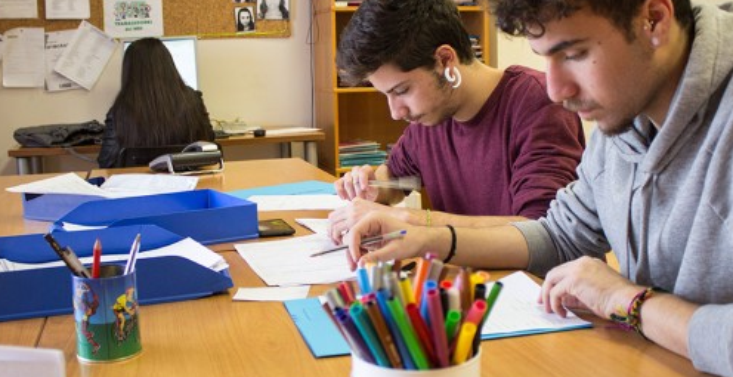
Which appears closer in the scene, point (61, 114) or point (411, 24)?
point (411, 24)

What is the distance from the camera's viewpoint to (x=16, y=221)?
2.01 m

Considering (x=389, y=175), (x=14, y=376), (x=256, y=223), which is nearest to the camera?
(x=14, y=376)

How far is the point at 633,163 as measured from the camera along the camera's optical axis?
1245mm

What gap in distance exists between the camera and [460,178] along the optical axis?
2.12m

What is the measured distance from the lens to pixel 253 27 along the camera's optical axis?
4440 mm

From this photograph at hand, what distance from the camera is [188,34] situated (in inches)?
171

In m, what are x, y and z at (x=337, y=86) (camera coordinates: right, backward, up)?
(-0.14, -4.22, 0.51)

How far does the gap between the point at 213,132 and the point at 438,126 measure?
1.77 m

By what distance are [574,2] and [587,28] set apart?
4cm

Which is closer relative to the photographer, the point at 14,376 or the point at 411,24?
the point at 14,376

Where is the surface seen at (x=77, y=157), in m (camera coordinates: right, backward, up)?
(-1.40, -4.13, 0.15)

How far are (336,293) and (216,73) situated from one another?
386 cm

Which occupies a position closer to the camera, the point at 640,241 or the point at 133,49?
the point at 640,241

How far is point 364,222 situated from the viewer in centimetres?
142

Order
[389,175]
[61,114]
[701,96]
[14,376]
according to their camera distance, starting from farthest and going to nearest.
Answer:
[61,114] > [389,175] > [701,96] > [14,376]

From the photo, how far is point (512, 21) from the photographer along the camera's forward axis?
116 cm

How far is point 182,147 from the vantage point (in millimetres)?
3114

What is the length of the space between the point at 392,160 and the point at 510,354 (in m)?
1.38

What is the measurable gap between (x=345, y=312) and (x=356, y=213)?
0.82 m

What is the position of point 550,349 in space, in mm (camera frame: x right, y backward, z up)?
(228, -1053, -200)

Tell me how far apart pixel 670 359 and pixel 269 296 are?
1.95 ft

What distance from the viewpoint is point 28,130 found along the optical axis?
3.94m
